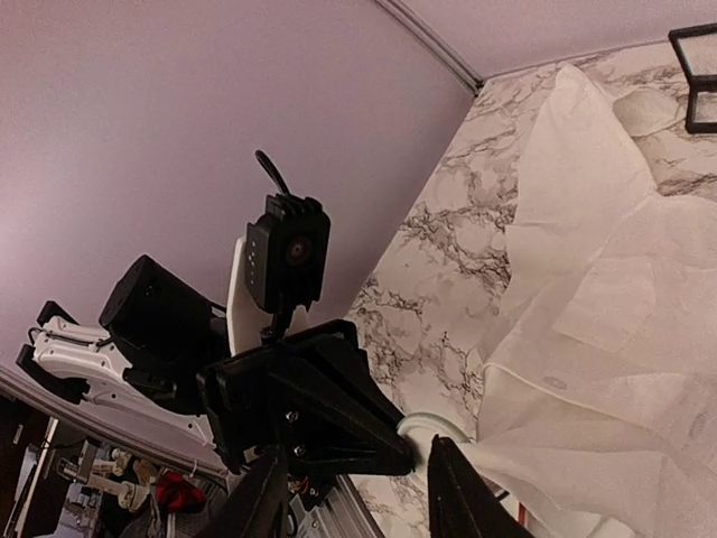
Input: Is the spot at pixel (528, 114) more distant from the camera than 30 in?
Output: No.
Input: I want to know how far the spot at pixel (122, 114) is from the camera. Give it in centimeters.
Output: 54.0 cm.
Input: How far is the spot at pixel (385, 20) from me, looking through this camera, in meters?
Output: 0.678 m.
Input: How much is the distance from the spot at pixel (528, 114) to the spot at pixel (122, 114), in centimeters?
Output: 65.8 cm.
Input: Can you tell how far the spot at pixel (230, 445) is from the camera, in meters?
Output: 0.182 m.
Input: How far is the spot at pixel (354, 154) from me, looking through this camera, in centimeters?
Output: 70.9 cm.
